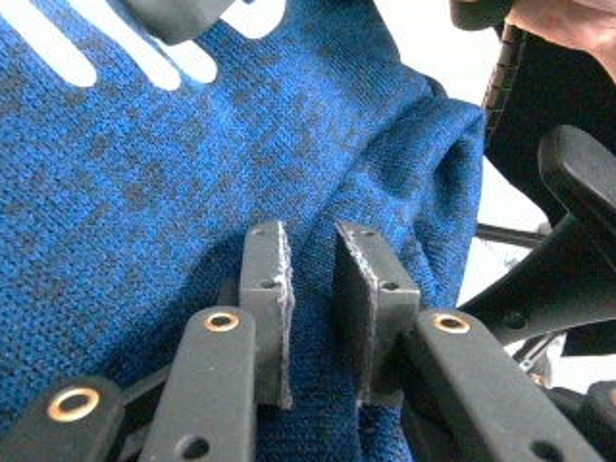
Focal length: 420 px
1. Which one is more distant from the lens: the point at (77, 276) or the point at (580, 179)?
point at (580, 179)
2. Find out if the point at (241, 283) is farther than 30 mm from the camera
Yep.
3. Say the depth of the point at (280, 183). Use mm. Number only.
145
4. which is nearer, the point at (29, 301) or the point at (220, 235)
point at (29, 301)
